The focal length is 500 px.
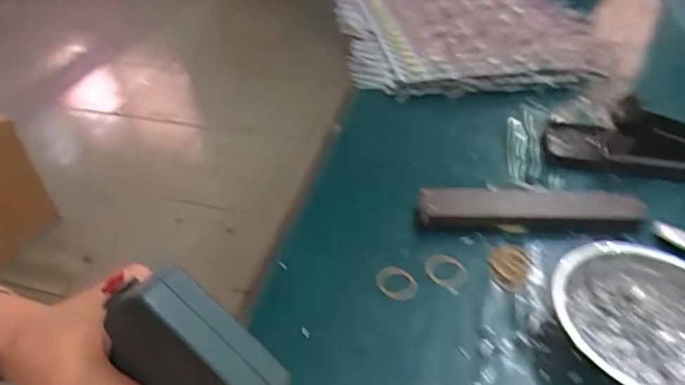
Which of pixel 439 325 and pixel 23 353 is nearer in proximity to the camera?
pixel 23 353

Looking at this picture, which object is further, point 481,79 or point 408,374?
point 481,79

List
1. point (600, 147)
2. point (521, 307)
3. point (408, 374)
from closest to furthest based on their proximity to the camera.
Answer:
point (408, 374), point (521, 307), point (600, 147)

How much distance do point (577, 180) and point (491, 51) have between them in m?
0.20

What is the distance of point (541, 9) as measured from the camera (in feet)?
2.24

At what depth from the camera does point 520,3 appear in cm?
68.3

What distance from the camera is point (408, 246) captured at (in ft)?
1.49

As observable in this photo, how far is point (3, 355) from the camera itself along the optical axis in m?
0.27

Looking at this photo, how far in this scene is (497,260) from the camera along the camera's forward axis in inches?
16.85

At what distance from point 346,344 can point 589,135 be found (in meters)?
0.35

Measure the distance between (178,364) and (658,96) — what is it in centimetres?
141.5

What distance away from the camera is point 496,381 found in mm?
349

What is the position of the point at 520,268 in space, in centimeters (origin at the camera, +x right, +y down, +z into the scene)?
(15.0, 6.4, 42.5)

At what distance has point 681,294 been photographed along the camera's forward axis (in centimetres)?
37.4

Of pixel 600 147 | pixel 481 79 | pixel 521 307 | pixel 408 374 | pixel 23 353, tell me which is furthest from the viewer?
pixel 481 79

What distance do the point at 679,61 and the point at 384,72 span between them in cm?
94.4

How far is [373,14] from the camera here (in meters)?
0.85

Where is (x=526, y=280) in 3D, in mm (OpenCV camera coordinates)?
(151, 73, 415)

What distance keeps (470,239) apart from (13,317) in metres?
0.34

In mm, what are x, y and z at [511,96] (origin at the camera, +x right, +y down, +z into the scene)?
(209, -118, 622)

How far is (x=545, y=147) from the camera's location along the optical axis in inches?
21.41

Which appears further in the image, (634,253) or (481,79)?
(481,79)

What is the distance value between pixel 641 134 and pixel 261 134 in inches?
56.89
